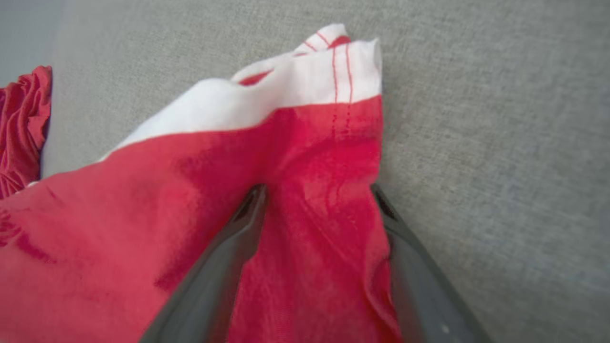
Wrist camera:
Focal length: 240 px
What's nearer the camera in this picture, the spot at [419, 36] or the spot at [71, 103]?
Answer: It looks like the spot at [419, 36] is nearer.
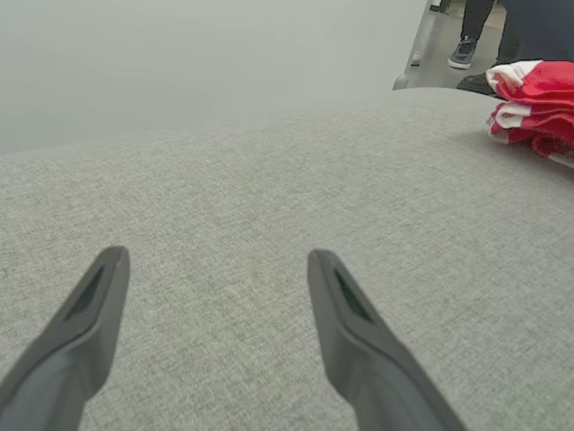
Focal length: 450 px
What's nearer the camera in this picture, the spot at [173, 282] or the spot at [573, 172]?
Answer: It looks like the spot at [173, 282] is nearer.
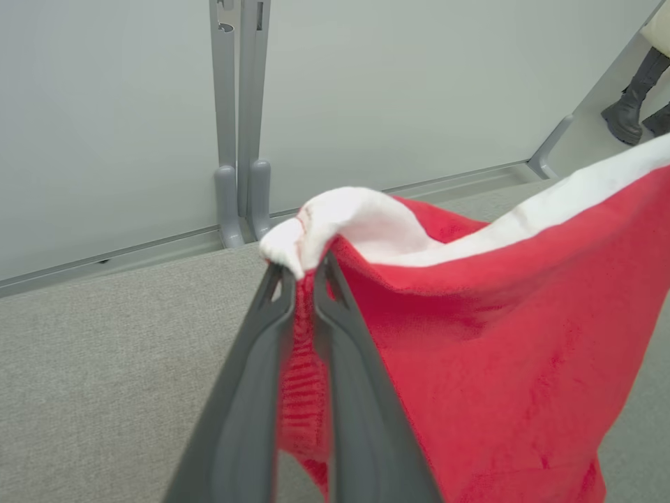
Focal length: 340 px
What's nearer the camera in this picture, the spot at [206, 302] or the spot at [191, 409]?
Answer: It looks like the spot at [191, 409] is nearer.
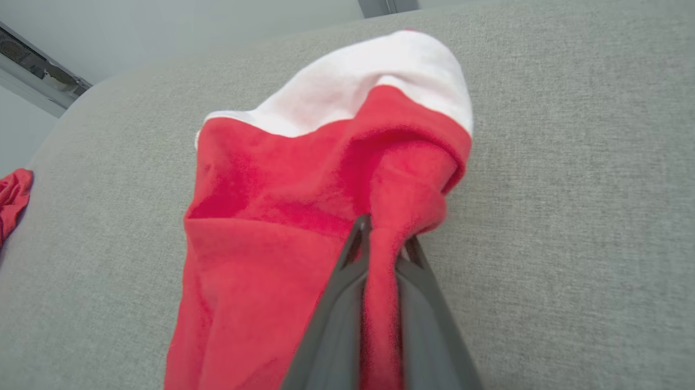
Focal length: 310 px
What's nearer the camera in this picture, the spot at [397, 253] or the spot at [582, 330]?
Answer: It looks like the spot at [397, 253] is nearer.
